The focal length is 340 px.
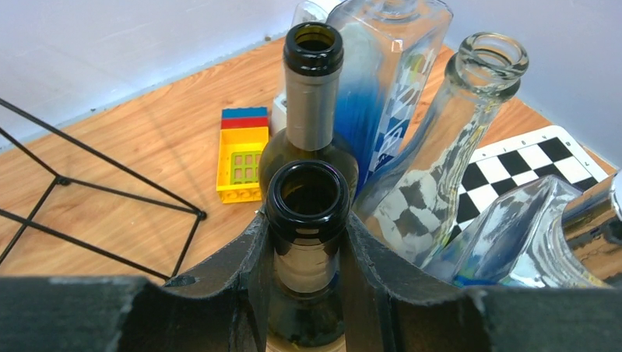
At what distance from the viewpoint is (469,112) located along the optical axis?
15.0cm

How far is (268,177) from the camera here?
0.230 metres

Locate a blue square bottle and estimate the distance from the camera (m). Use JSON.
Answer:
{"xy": [388, 57], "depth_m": 0.186}

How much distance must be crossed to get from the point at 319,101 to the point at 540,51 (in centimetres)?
56.3

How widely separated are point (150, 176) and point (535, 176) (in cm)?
52.8

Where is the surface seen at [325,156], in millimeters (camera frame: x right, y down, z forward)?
(9, -12, 214)

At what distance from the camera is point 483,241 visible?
0.148m

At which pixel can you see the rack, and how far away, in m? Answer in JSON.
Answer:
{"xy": [120, 192], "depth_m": 0.428}

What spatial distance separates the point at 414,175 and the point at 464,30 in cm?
57.8

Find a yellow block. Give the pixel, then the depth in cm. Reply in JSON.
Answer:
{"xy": [241, 162], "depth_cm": 44.5}

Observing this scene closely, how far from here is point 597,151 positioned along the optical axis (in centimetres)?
55.5

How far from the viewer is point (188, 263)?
38.8cm

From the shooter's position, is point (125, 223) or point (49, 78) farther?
point (49, 78)

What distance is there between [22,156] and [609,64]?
0.846m

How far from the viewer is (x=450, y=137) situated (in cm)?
16.7

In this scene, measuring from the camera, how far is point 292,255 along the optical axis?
116 millimetres

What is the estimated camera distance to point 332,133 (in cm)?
20.4

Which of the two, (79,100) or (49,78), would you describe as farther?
(79,100)

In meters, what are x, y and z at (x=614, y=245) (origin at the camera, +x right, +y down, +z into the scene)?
(0.084, 0.019, 0.092)

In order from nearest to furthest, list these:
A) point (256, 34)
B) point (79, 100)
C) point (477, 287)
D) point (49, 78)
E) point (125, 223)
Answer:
1. point (477, 287)
2. point (125, 223)
3. point (49, 78)
4. point (79, 100)
5. point (256, 34)

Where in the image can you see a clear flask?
(474,103)
